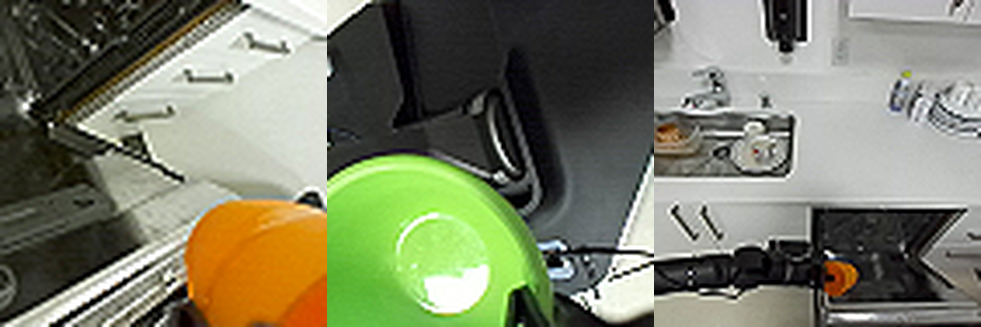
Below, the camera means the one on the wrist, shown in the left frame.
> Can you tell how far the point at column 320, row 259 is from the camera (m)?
About 0.109 m.
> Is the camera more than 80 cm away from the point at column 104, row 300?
No
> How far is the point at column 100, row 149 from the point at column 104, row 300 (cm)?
It's about 52.1 cm.
